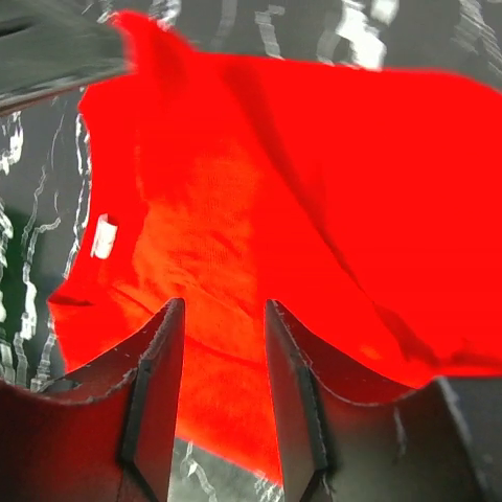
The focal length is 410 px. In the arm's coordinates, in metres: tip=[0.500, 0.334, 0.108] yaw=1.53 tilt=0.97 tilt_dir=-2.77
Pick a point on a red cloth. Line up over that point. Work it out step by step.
Red cloth: pixel (383, 203)
Going straight down, the gripper lands at: (299, 290)
Gap right in the picture: about 0.042 m
Gap up in the picture: about 0.044 m
Picture right, in the arm's axes = (cos(yaw), sin(yaw)) = (cos(1.53), sin(1.53)) = (0.041, 0.999)
Picture up, in the arm's axes = (-sin(yaw), cos(yaw)) = (-0.999, 0.041)
Move = gap right * picture right + gap up * picture up = 0.042 * (0.041, 0.999) + 0.044 * (-0.999, 0.041) = (-0.042, 0.044) m
Target = tip + move = (0.500, 0.334) + (-0.042, 0.044) = (0.458, 0.378) m
Length of the move = sqrt((-0.042)^2 + 0.044^2) = 0.061 m
Lined up already (within 0.02 m)? 0.061 >= 0.02, so no
